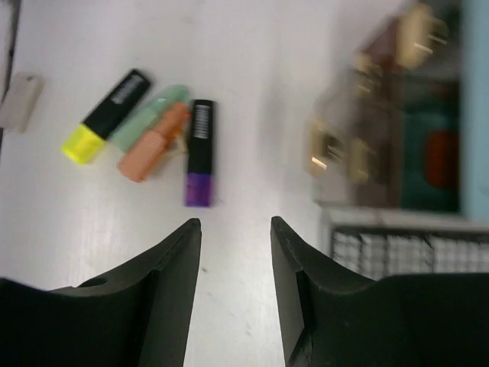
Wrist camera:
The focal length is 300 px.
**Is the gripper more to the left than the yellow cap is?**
no

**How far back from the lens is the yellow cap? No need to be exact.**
approx. 11 inches

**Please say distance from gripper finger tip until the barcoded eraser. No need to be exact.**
approx. 10 inches

